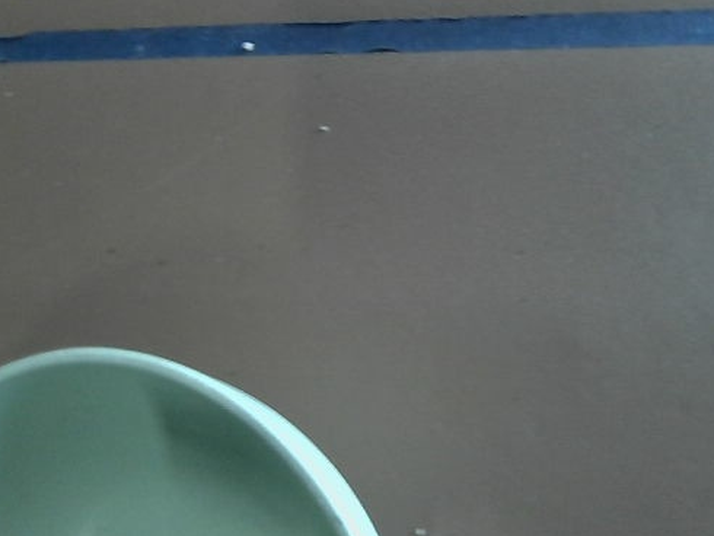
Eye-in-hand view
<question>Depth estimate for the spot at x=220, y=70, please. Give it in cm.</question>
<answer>Approximately 20.4cm</answer>
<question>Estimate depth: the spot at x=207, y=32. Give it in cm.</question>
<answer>Approximately 20.5cm</answer>
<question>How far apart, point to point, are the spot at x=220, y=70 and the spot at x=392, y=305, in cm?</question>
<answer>Approximately 8.8cm</answer>
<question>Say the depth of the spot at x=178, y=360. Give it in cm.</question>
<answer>Approximately 19.9cm</answer>
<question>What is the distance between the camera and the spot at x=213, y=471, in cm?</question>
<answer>Approximately 18.5cm</answer>
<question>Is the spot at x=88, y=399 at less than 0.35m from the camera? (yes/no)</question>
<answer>Yes</answer>
